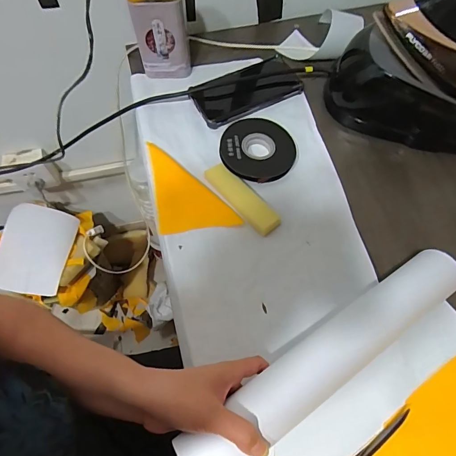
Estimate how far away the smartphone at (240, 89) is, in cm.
53.6
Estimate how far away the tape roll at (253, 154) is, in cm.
49.6
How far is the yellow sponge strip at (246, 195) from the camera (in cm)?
46.9
